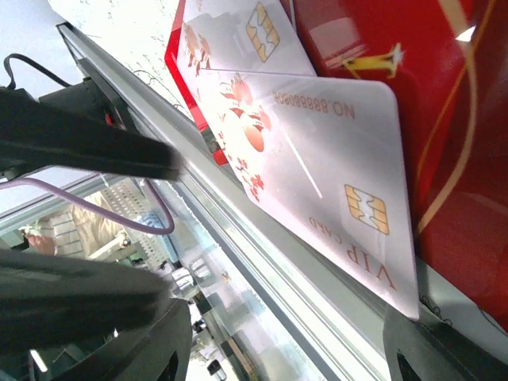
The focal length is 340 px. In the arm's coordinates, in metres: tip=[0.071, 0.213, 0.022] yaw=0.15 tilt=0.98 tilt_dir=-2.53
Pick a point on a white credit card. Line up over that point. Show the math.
White credit card: at (305, 130)
Going straight down, the gripper lands at: (340, 279)
Gap right in the image ~ -0.015 m
Gap up in the image ~ 0.047 m
Image right, in the arm's axes = (cos(yaw), sin(yaw)) = (cos(0.15), sin(0.15)) = (0.989, 0.149)
Image up, in the arm's axes = (-sin(yaw), cos(yaw)) = (-0.149, 0.989)
Move = gap right * image right + gap up * image up = -0.015 * (0.989, 0.149) + 0.047 * (-0.149, 0.989) = (-0.022, 0.044) m
New position = tip + move = (0.071, 0.213) + (-0.022, 0.044) = (0.049, 0.257) m
Distance to move = sqrt((-0.022)**2 + 0.044**2) = 0.049 m
Lined up before moving (within 0.02 m)? 0.049 >= 0.02, so no
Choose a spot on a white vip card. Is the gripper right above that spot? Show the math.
White vip card: at (237, 33)
Going straight down, the gripper lands at: (340, 279)
Gap right in the image ~ -0.040 m
Gap up in the image ~ 0.061 m
Image right, in the arm's axes = (cos(yaw), sin(yaw)) = (cos(0.15), sin(0.15)) = (0.989, 0.149)
Image up, in the arm's axes = (-sin(yaw), cos(yaw)) = (-0.149, 0.989)
Move = gap right * image right + gap up * image up = -0.040 * (0.989, 0.149) + 0.061 * (-0.149, 0.989) = (-0.049, 0.054) m
New position = tip + move = (0.071, 0.213) + (-0.049, 0.054) = (0.022, 0.267) m
Distance to move = sqrt((-0.049)**2 + 0.054**2) = 0.073 m
Lined up (within 0.02 m)? 0.073 >= 0.02, so no
